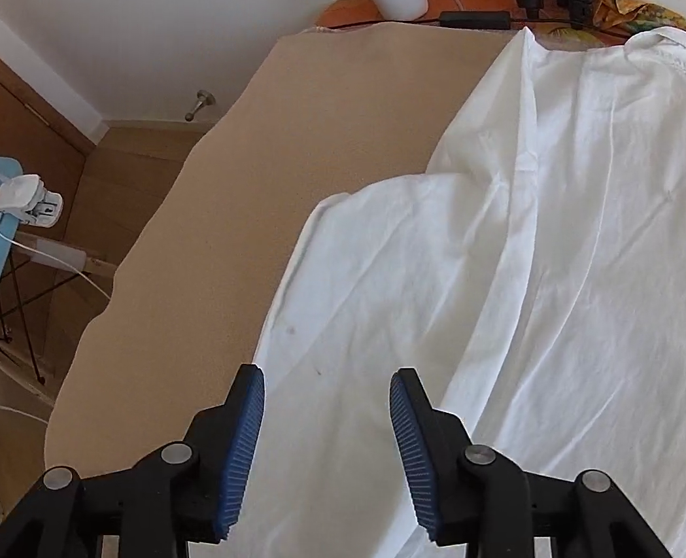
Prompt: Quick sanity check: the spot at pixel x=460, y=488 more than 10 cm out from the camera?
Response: Nope.

